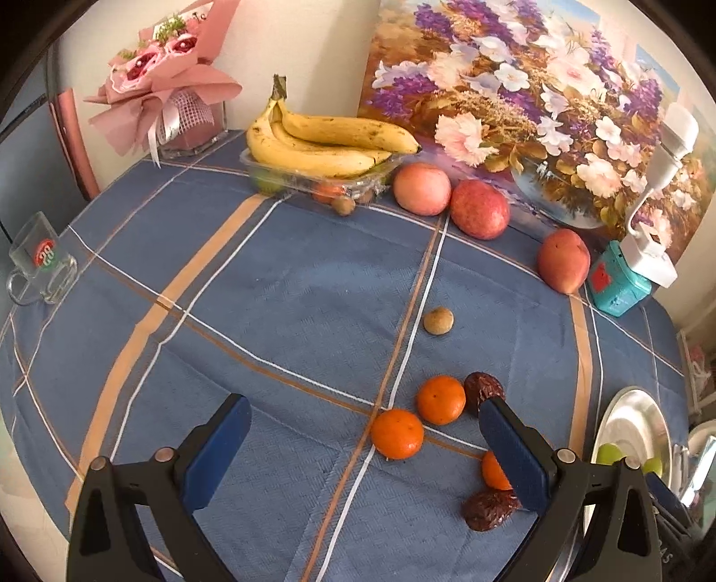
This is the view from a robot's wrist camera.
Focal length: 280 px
- Depth reading at the spot at pixel (341, 472) (mm)?
- 172 millimeters
- Depth reading at the small brown nut located at (438, 320) (mm)?
- 230 millimeters
- Depth reading at the spot at pixel (333, 191) (mm)?
- 272 millimeters
- Depth reading at the spot at pixel (316, 354) (mm)?
- 217 millimeters
